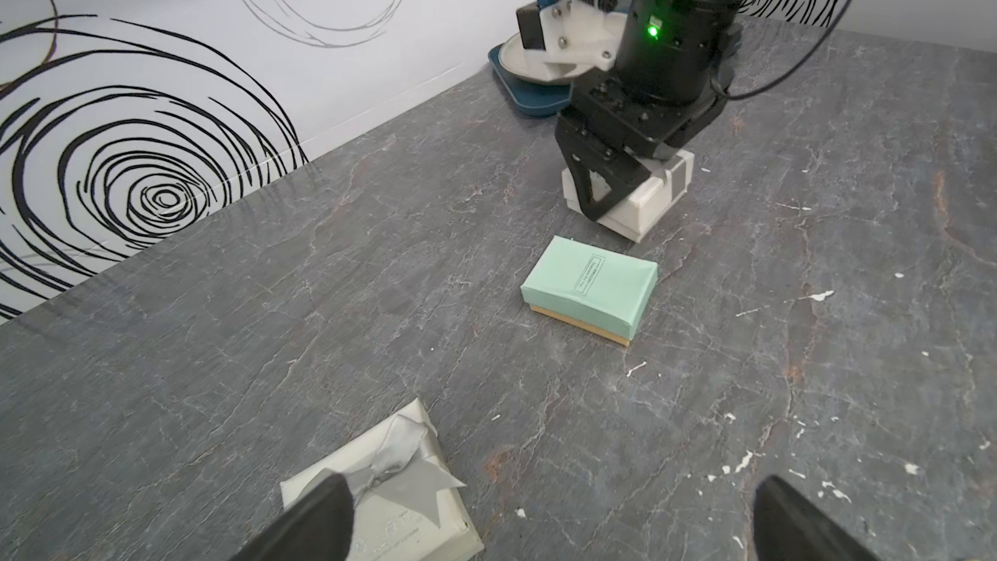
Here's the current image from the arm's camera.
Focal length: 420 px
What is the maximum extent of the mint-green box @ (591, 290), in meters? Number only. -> 0.081
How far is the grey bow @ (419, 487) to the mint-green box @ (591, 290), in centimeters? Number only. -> 14.2
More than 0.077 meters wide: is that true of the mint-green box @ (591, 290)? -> no
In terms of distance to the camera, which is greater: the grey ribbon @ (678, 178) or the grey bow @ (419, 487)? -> grey ribbon
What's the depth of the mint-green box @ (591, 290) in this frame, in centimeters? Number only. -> 27.3
